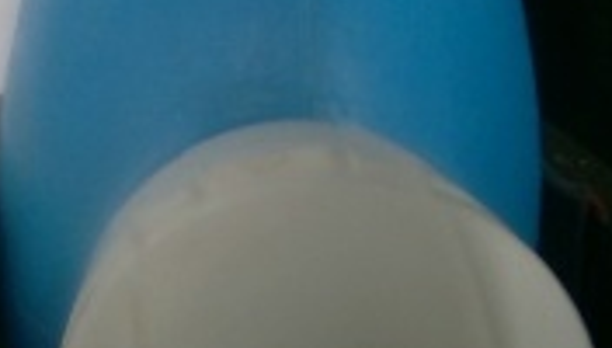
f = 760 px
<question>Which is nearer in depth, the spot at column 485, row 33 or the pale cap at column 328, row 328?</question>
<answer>The pale cap at column 328, row 328</answer>
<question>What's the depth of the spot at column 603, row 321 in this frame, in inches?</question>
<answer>3.3 in</answer>
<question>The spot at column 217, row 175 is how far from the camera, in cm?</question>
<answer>5.9 cm</answer>
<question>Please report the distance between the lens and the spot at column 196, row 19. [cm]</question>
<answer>6.9 cm</answer>
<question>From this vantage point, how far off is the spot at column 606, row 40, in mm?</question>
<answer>408 mm</answer>
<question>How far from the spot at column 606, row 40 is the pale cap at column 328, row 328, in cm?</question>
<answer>39.0 cm</answer>
